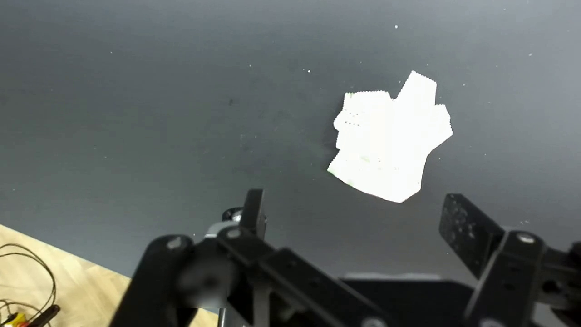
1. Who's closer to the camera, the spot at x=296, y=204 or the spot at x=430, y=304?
spot at x=430, y=304
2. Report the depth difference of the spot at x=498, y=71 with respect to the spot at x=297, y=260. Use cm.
27.3
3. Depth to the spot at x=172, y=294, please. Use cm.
8.6
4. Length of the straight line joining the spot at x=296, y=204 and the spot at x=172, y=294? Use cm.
37.3
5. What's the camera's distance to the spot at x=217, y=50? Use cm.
40.5
